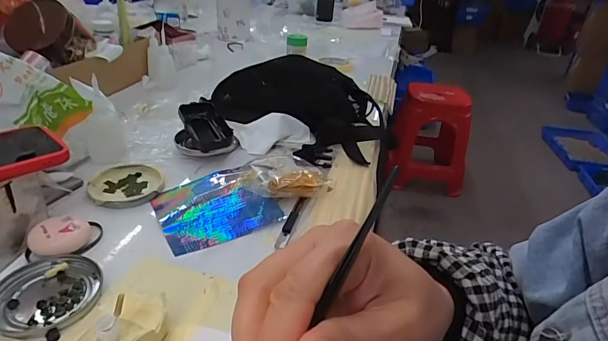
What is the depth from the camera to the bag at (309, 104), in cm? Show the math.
Edges: (239, 69), (391, 147)
Real size parallel to the image plane: about 27.9 cm
Apparent size = sqrt((391 - 239)^2 + (147 - 69)^2) = 171 px
Focal length: about 390 px
Distance = focal length * real size / apparent size = 390 * 27.9 / 171 = 63.6 cm
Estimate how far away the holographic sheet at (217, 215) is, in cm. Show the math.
Edges: (166, 241), (277, 200)
Real size parallel to the image plane: about 13.2 cm
Apparent size = sqrt((277 - 166)^2 + (241 - 200)^2) = 118 px
Distance = focal length * real size / apparent size = 390 * 13.2 / 118 = 43.6 cm
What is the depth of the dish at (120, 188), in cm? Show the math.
Edges: (87, 189), (164, 182)
Real size parallel to the image plane: about 9.2 cm
Apparent size = sqrt((164 - 87)^2 + (189 - 182)^2) = 77 px
Distance = focal length * real size / apparent size = 390 * 9.2 / 77 = 46.6 cm
